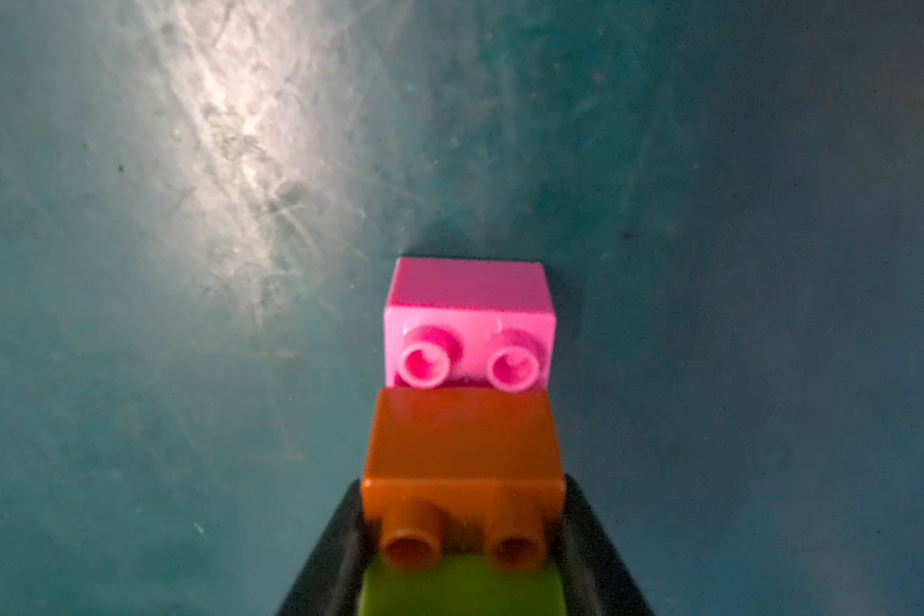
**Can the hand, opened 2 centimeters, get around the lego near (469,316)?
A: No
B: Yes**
A

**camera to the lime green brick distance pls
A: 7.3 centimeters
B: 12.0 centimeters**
A

